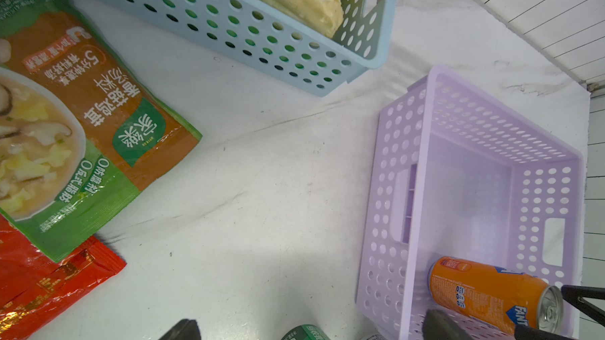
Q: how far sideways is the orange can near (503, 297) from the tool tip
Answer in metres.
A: Right 0.206 m.
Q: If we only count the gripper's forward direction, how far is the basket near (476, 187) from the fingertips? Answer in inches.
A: Approximately 10.5 in.
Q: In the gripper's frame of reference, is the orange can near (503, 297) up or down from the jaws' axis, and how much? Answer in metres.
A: Down 0.098 m.
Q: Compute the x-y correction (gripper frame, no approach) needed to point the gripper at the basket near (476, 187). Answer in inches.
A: Right 11.1 in / down 2.3 in.
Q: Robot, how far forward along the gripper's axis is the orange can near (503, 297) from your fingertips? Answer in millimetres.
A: Approximately 99 mm.
